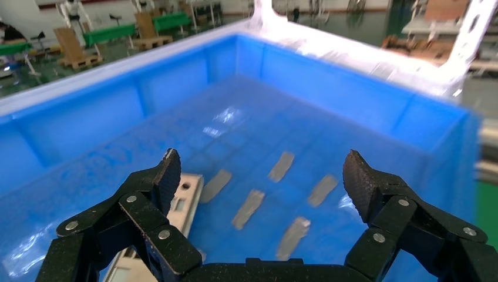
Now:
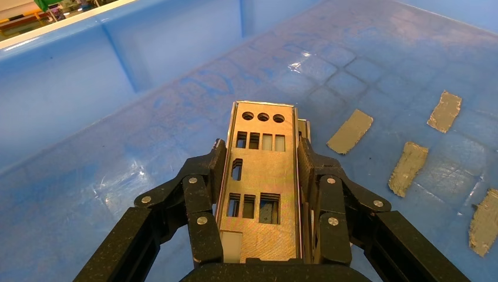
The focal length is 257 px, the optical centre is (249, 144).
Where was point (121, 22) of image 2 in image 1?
[32, 116]
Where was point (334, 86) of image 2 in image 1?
[209, 152]
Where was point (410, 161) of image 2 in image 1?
[252, 203]
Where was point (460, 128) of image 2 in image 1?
[289, 176]
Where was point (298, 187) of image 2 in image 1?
hidden
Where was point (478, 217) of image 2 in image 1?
[287, 235]
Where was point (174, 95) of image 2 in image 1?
[80, 167]
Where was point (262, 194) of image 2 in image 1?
hidden
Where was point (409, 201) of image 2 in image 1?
[245, 231]
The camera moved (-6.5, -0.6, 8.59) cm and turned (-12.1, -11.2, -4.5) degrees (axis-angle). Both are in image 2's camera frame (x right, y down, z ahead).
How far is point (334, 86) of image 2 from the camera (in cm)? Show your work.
In image 1: (209, 152)
Lens distortion: small
Without the rotation = (209, 152) rotated by (12.1, 11.2, 4.5) degrees = (261, 96)
Parallax in x = 261 - 334 = -73 px
Pixels from centre = 261 - 249 = 12 px
Depth = (focal length · move right - pixels from centre · move ahead) / parallax = (257 · (-6.5) - 12 · 8.59) / (-73) = (-1670.5 - 103.08) / (-73) = -1773.58 / (-73) = 24.3 cm
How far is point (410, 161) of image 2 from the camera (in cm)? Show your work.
In image 1: (252, 203)
Lens distortion: small
Without the rotation = (252, 203) rotated by (12.1, 11.2, 4.5) degrees = (300, 150)
Parallax in x = 300 - 410 = -110 px
Pixels from centre = 300 - 249 = 51 px
Depth = (focal length · move right - pixels from centre · move ahead) / parallax = (257 · (-6.5) - 51 · 8.59) / (-110) = (-1670.5 - 438.09) / (-110) = -2108.59 / (-110) = 19.2 cm
